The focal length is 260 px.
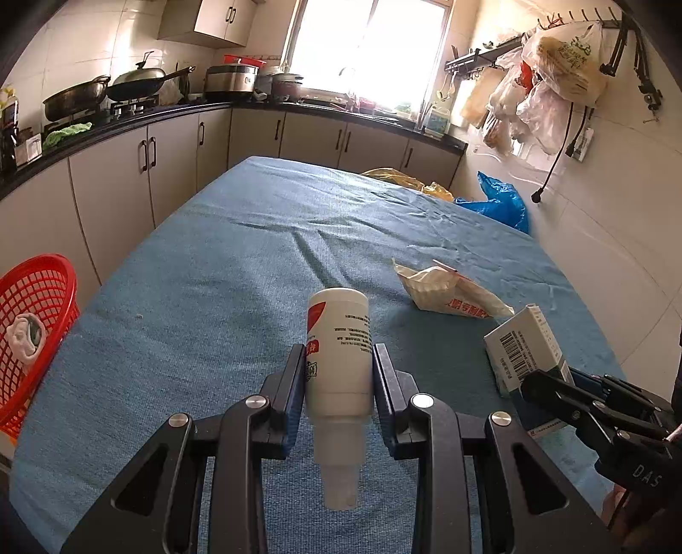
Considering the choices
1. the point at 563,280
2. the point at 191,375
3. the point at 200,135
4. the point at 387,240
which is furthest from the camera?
the point at 200,135

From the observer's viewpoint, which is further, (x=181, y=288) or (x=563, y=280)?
(x=563, y=280)

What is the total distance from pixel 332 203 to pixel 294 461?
323 mm

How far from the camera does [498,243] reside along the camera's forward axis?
1.374 ft

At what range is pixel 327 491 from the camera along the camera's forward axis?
0.266 feet

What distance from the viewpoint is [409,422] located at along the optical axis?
72 millimetres

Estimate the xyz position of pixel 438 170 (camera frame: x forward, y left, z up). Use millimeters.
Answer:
(1409, -604, 688)

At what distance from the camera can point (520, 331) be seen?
120 millimetres

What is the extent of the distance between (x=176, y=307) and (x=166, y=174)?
3.649 ft

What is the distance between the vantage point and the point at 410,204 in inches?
17.14

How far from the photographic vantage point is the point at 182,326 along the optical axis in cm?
15.4

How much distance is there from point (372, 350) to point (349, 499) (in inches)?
2.64

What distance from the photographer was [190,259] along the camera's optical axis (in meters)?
0.206

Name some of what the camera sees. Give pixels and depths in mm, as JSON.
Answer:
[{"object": "blue table", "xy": [239, 273], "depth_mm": 208}, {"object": "white wrapper", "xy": [443, 292], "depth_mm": 205}]

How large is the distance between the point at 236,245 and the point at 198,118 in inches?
48.70

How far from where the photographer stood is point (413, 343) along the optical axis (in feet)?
0.636

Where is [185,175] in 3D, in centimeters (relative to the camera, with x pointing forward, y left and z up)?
(107.2, 77.5, 54.1)

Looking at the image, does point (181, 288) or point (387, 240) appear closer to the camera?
point (181, 288)
